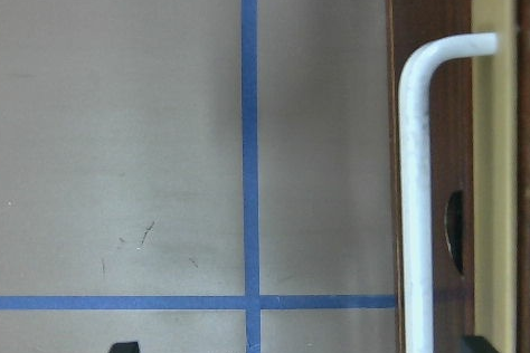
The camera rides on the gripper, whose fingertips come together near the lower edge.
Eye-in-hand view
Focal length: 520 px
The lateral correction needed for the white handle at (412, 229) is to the right.
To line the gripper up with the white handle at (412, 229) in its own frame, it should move 4.5 cm to the right and 3.0 cm up.
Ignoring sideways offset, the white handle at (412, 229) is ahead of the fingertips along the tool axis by 3.5 cm.
